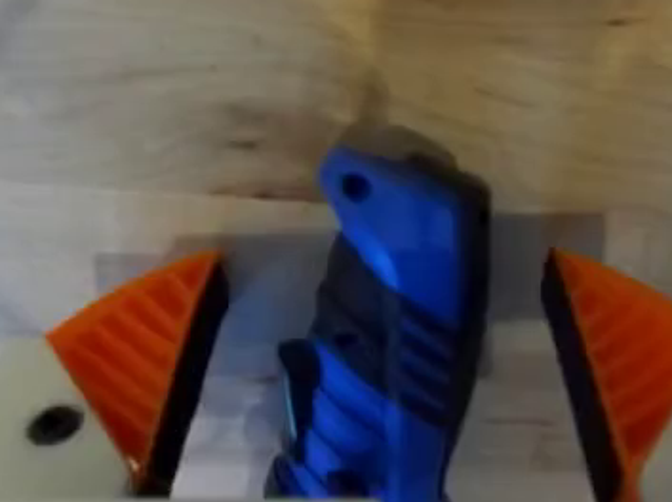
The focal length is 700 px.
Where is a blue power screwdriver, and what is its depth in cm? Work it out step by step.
Position in the image: (381, 366)
Opposite edges: (281, 353), (470, 388)
Apparent size = sqrt((470 - 281)^2 + (388 - 353)^2) = 192 px
Real size: about 5.2 cm
Depth = focal length * real size / apparent size = 700 * 5.2 / 192 = 19.0 cm
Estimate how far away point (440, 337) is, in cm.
17.4
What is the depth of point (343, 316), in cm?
17.6
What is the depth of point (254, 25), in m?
0.18
